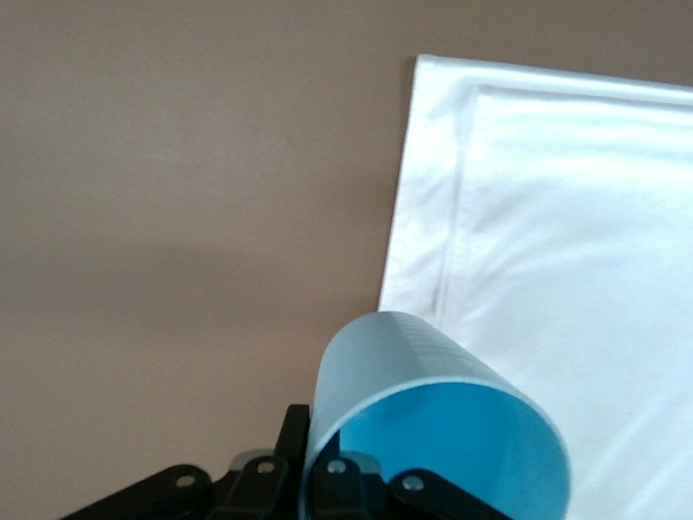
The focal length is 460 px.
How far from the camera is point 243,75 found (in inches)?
12.49

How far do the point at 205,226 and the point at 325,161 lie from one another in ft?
0.326

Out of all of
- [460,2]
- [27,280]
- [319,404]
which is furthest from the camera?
[27,280]

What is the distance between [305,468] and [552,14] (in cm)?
32.7

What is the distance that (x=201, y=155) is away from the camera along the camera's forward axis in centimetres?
32.7

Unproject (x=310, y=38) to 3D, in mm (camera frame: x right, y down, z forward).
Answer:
(-24, -150, 314)

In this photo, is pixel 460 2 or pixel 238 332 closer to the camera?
pixel 460 2

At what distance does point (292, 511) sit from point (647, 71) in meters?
0.356

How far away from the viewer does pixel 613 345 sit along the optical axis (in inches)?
13.97

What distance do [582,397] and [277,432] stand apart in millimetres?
245

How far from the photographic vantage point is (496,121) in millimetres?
322

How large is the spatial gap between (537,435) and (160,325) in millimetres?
288

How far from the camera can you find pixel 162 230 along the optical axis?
13.22 inches

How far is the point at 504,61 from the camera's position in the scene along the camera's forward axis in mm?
318

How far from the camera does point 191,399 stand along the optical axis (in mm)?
360

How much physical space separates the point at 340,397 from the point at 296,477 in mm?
25

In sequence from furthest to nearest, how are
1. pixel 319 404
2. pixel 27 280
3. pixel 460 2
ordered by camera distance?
pixel 27 280
pixel 460 2
pixel 319 404

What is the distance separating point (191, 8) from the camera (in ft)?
1.015

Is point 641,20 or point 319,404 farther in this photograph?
point 641,20

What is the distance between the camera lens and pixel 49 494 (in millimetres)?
374

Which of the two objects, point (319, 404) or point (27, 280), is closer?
point (319, 404)

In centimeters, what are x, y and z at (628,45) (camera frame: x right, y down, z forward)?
(19.2, -14.6, 31.6)

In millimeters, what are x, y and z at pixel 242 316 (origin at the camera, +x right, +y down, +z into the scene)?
(-80, 43, 348)
